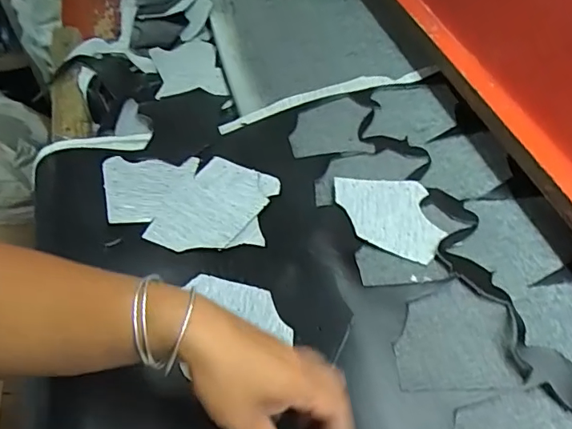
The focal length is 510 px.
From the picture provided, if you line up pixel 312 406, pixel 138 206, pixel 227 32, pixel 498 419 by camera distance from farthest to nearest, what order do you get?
pixel 227 32, pixel 138 206, pixel 498 419, pixel 312 406

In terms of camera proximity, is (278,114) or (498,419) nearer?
(498,419)

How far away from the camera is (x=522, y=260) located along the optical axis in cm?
51.3

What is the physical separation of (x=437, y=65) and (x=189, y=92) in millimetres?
339

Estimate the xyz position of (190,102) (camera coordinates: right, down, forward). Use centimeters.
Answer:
(-12.9, -15.1, 69.0)

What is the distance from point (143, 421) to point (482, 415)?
0.277 m

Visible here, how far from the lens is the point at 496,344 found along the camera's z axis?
45.6 centimetres

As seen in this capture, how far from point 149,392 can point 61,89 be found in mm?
415

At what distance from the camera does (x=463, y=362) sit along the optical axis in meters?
0.447

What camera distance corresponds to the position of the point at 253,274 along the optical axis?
499 mm

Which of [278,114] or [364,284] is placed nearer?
[364,284]

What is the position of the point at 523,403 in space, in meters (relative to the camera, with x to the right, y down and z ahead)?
(0.194, 0.155, 0.419)

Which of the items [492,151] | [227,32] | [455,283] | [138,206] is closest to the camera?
[455,283]

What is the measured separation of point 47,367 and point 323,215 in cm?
30.0

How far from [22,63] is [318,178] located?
4.419 ft

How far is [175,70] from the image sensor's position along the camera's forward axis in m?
0.728

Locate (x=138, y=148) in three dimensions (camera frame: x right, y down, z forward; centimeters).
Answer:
(-17.7, -7.9, 61.2)

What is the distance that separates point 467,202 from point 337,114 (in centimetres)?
20.0

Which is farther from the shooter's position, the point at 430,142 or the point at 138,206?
the point at 430,142

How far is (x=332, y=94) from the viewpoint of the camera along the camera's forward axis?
0.677m

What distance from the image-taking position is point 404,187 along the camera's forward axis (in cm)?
57.3

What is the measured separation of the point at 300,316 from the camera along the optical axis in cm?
46.8

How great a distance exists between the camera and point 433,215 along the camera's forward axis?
55.2 centimetres
